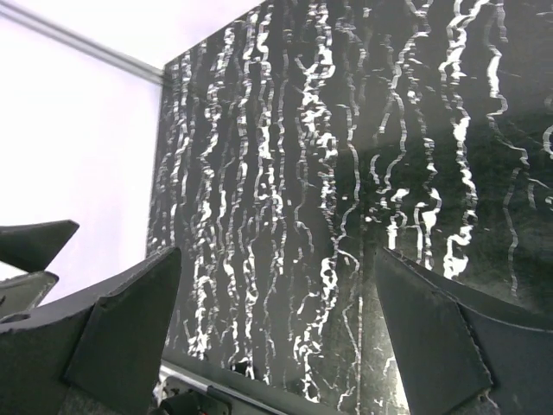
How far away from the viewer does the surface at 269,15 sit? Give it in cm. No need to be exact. Approximately 65 cm
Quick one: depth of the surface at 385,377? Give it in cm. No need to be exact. Approximately 41 cm
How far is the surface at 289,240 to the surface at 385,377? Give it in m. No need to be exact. Approximately 0.23 m
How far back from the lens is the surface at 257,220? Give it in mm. Approximately 595 mm
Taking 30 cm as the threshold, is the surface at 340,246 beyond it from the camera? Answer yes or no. Yes
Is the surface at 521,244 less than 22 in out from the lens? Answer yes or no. Yes
